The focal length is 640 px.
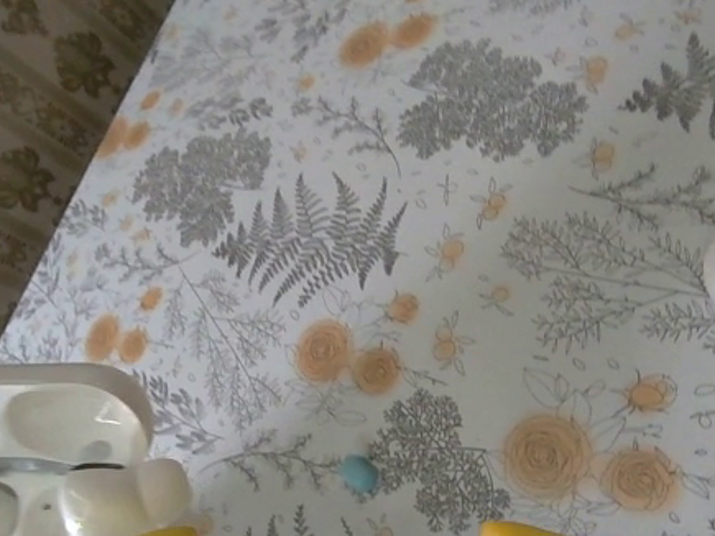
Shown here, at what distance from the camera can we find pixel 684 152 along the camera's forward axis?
0.334m

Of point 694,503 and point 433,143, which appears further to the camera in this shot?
point 433,143

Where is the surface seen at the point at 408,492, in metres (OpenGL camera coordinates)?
(0.026, -0.117, -0.329)

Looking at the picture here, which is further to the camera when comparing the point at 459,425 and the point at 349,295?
the point at 349,295

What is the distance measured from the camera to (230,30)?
595mm

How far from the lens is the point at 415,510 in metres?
0.323

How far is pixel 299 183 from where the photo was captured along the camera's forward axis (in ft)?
1.527

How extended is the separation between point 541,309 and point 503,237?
0.164ft

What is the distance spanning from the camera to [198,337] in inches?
17.83

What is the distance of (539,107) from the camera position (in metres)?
0.389

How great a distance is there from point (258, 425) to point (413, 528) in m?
0.123

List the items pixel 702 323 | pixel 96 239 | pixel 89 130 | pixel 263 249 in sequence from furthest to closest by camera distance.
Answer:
pixel 89 130 > pixel 96 239 > pixel 263 249 > pixel 702 323

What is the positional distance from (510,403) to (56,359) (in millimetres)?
390

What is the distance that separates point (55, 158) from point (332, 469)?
19.89 inches

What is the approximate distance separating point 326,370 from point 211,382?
92 millimetres

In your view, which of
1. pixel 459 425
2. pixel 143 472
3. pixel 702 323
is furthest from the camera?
pixel 459 425

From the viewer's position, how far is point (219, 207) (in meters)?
0.500

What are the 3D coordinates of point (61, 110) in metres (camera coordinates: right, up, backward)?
(-0.315, 0.167, -0.680)

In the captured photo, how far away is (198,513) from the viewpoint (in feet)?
1.275

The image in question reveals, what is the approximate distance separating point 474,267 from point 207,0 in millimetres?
434

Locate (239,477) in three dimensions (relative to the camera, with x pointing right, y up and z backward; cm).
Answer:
(-7.3, -12.9, -38.5)

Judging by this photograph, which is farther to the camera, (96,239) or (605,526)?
(96,239)

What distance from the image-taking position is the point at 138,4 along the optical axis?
0.729 m
